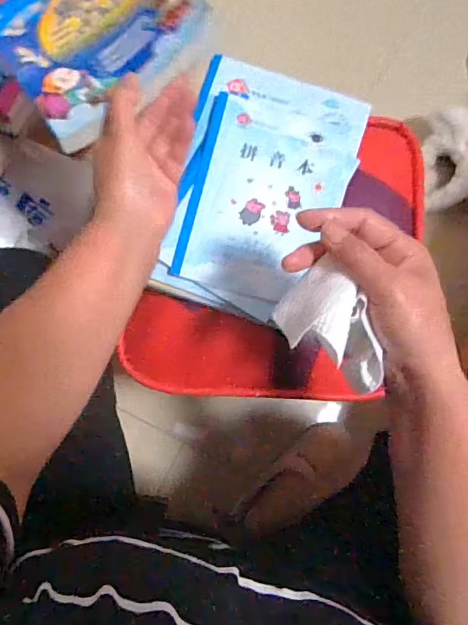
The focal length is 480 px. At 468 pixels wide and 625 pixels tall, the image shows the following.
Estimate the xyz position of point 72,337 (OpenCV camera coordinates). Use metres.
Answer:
(-0.115, 0.020, 0.337)

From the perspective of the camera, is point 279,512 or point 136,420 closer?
point 279,512

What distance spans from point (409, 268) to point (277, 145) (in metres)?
0.249

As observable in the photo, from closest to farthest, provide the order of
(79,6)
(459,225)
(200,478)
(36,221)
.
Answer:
(79,6), (36,221), (200,478), (459,225)

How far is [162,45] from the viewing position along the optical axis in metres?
0.406

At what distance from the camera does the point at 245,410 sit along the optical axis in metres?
0.819

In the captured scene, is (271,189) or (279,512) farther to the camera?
(279,512)

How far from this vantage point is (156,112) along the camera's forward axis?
0.416m

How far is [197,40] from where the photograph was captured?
1.310 ft

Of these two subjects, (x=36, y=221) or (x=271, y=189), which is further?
(x=36, y=221)

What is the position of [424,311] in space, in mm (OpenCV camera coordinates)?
(121, 1, 311)

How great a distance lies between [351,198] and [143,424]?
0.504m

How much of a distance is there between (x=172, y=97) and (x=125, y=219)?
0.122 meters

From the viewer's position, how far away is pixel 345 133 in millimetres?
523

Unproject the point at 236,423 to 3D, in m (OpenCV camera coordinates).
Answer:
(0.003, 0.197, 0.820)

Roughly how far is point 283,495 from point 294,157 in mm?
506

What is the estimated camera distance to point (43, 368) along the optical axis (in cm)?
32.3

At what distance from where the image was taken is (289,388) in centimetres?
50.2

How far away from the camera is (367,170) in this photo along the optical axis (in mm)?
603

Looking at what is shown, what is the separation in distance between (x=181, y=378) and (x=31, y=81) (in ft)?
1.021

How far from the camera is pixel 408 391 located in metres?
0.326

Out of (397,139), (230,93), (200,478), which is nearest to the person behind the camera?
(230,93)

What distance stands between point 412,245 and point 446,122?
0.737 metres
